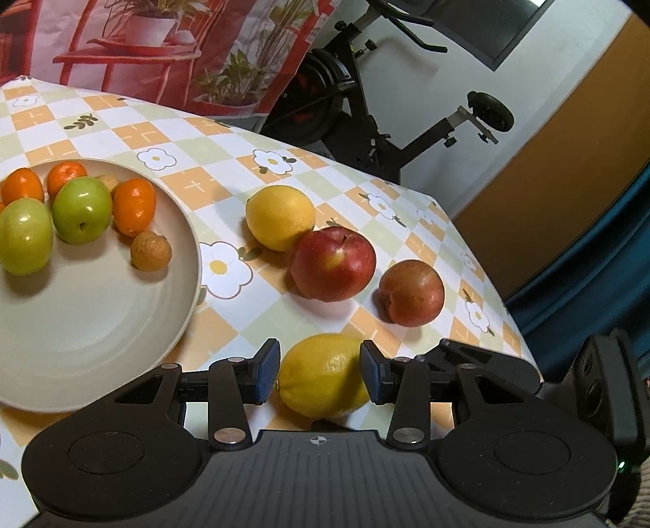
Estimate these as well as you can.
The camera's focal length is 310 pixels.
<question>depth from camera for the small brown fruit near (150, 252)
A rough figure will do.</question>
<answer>approximately 17 cm</answer>
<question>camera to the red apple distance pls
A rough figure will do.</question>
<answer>approximately 22 cm</answer>
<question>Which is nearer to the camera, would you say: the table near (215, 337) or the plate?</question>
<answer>the plate</answer>
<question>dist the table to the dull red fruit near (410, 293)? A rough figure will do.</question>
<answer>approximately 17 cm</answer>
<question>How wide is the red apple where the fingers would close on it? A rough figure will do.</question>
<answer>approximately 7 cm</answer>
